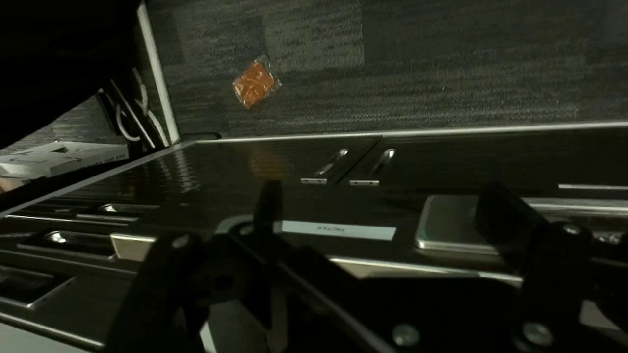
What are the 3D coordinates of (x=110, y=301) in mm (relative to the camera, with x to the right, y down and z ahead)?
(-202, 123, 357)

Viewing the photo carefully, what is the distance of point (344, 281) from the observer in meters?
0.084

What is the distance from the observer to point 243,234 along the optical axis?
0.367 ft

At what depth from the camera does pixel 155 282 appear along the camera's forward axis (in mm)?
89

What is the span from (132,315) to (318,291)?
0.041 metres

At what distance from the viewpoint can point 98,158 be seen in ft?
4.508

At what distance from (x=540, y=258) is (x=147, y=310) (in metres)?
0.098

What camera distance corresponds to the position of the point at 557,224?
0.121 m

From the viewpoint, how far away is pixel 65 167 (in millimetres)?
1273

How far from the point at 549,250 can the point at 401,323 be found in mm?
55

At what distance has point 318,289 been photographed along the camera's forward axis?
0.081 m

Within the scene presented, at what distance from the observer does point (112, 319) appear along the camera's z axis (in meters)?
0.327

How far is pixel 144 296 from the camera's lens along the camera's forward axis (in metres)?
0.085

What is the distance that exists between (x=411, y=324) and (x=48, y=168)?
147.6 centimetres

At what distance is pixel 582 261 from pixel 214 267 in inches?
4.05

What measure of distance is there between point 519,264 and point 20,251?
61.4 centimetres

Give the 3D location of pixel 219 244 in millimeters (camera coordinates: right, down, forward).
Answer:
(-30, 21, 114)

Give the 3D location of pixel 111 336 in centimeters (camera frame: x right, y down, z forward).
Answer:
(-4.2, 3.3, 7.4)
